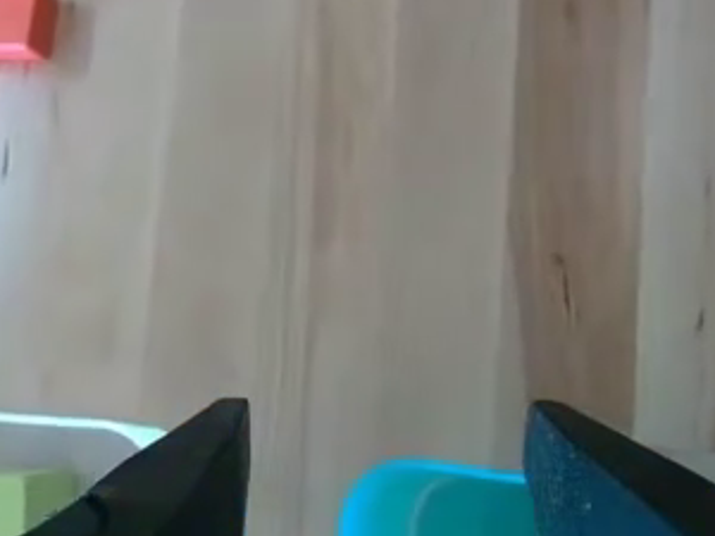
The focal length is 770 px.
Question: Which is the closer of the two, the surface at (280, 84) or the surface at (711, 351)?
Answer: The surface at (711, 351).

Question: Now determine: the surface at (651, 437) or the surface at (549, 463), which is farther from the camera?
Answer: The surface at (651, 437).

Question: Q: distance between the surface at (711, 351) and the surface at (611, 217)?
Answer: Approximately 5.4 cm.

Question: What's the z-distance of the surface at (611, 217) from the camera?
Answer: Approximately 26.4 cm.

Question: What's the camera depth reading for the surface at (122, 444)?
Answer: Approximately 29.2 cm.

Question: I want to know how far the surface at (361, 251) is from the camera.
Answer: Approximately 28.4 cm.

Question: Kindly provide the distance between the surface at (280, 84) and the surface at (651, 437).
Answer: Approximately 18.5 cm.

